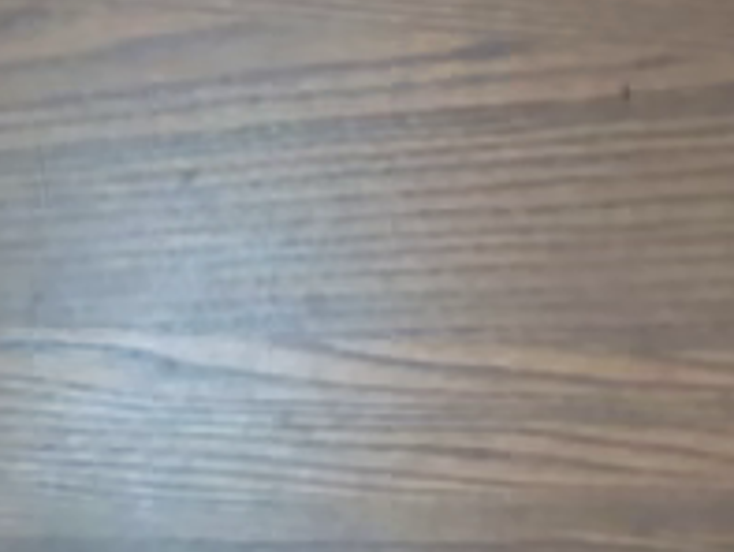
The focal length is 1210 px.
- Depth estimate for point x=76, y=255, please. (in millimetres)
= 426
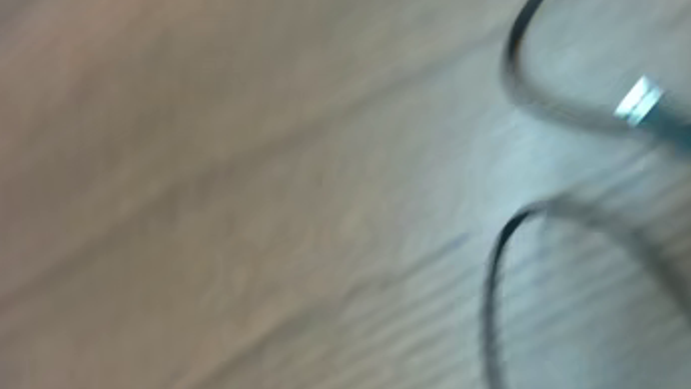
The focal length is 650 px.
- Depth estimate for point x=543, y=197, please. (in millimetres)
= 314
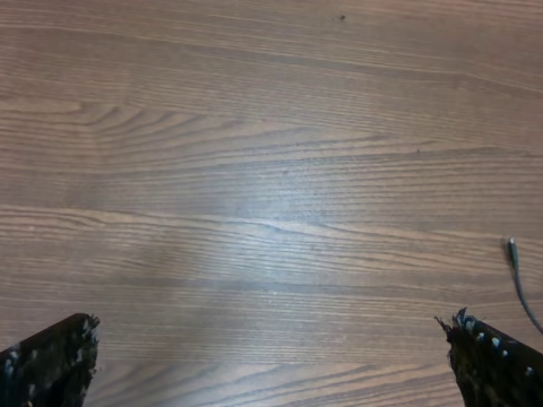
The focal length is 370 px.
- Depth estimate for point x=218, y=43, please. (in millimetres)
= 462
